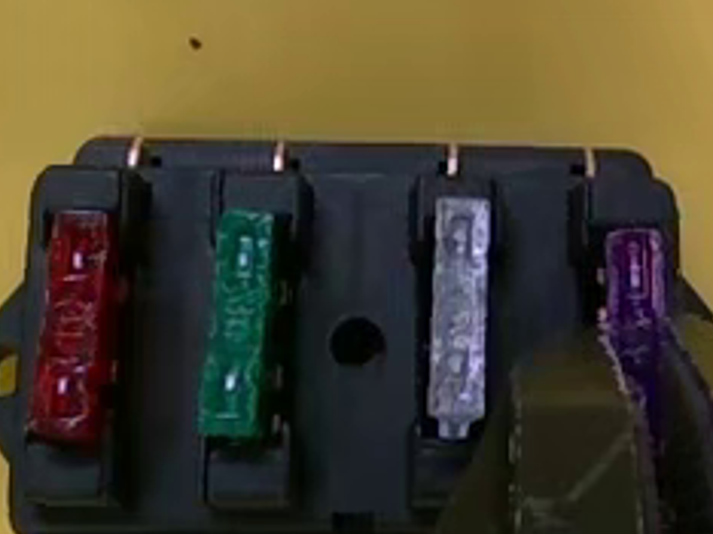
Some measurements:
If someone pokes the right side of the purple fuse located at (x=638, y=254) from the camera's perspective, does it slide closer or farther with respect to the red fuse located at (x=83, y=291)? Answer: Closer.
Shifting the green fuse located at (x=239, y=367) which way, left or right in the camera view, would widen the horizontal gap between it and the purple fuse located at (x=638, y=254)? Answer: Left.
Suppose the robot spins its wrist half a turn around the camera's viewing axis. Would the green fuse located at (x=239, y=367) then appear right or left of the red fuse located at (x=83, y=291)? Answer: Left.
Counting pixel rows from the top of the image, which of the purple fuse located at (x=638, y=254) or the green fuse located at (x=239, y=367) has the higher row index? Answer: The green fuse.
